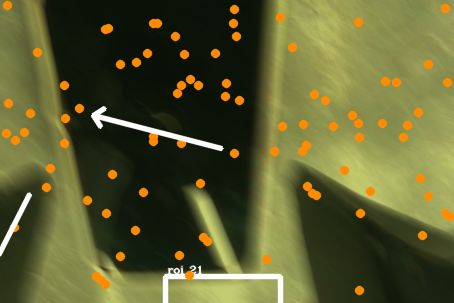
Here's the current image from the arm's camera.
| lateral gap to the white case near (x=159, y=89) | 4 millimetres left |
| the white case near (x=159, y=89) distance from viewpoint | 146 millimetres |
